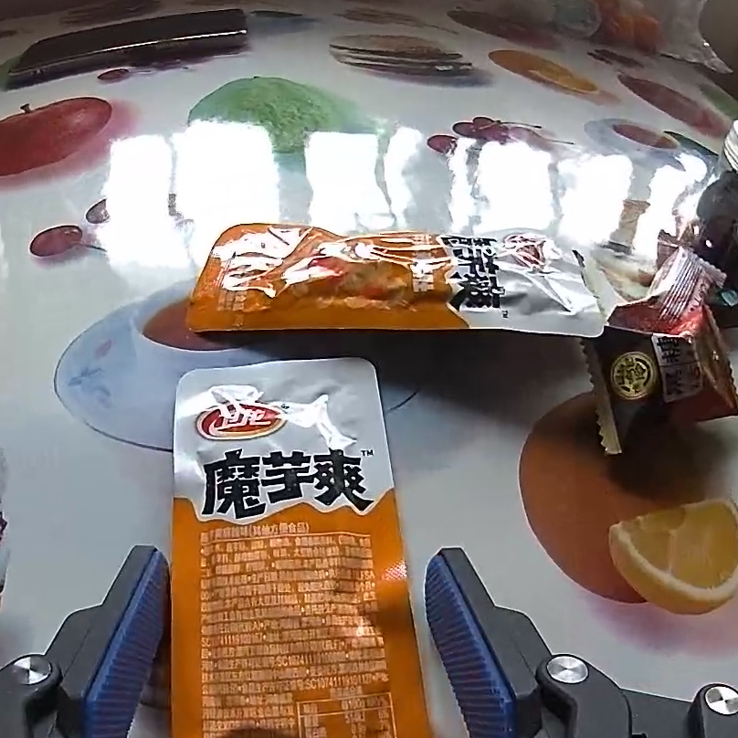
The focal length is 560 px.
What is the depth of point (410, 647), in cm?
11.3
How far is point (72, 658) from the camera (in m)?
0.081
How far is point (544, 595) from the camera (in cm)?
12.2
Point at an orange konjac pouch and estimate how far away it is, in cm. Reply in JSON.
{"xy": [299, 717], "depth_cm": 10.4}
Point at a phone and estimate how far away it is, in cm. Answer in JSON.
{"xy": [197, 33], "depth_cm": 30.4}
